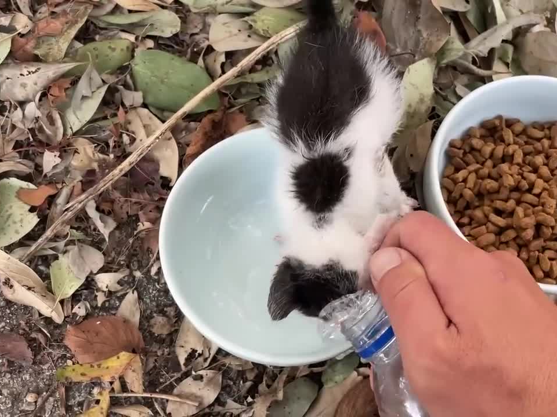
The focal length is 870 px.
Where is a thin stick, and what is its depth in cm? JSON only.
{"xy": [156, 136], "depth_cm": 51.5}
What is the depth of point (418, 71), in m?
0.514
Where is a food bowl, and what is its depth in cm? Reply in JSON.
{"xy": [235, 255], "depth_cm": 52.8}
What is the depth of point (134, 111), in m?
0.536
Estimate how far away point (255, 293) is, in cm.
52.0
